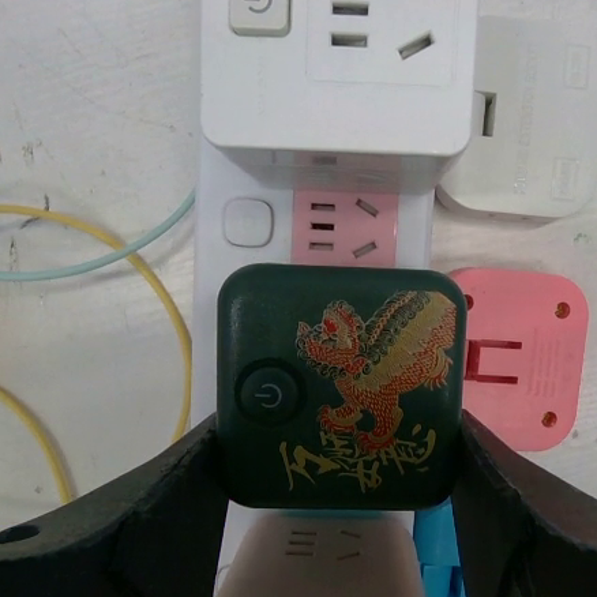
To get the white adapter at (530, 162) farther from the gripper, should someone slide it right or left in the camera image?
=> right
If the robot grabbed the dragon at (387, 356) when it meant to grab the white adapter, did it err to the right or left?
=> left
If you slide a sheet of paper up over the printed photo from its bottom edge, which of the dragon or the white adapter gets hidden first?
=> the dragon
To get closer to the pink plug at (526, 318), which way should the gripper slide sideways in the camera's view, right or left?
=> right
If the dragon and the pink plug were slid sideways until both sat on one line of sight from the camera, which would be hidden behind the other, the dragon or the pink plug?
=> the pink plug
Does nudging the dragon toward the left edge of the picture mean closing in on the pink plug sideways?
=> no
